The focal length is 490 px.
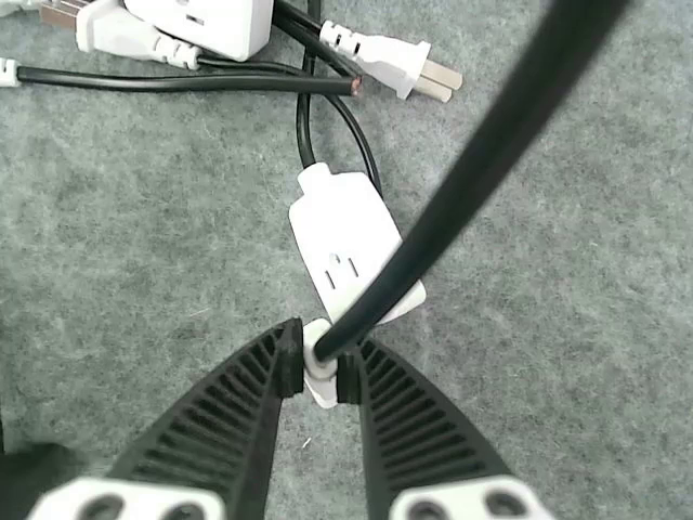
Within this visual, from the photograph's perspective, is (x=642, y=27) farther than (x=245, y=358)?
Yes

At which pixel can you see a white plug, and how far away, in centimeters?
(323, 387), 13.1 centimeters

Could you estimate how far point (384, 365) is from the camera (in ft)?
0.372

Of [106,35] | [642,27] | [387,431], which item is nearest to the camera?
[387,431]

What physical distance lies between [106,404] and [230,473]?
4.43 inches

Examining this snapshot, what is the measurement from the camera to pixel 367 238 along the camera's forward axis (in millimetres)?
160

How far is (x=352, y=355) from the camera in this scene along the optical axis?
119 mm

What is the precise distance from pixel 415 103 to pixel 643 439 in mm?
154

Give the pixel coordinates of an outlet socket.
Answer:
[349, 251]

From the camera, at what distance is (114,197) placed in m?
0.176

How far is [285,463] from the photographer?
173 millimetres

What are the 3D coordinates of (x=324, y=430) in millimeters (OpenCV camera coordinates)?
(-6, 62, 176)

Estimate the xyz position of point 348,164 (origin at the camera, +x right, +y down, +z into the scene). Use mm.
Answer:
(2, -35, 187)

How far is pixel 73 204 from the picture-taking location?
17.4 cm

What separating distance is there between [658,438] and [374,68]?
0.175 meters

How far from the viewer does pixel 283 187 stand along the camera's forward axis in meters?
0.181

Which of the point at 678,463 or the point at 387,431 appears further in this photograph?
the point at 678,463

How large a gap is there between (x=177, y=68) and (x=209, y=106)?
0.054 ft

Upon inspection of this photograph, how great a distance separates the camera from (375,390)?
0.106 m

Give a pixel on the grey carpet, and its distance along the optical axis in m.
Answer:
[562,358], 0.186 m
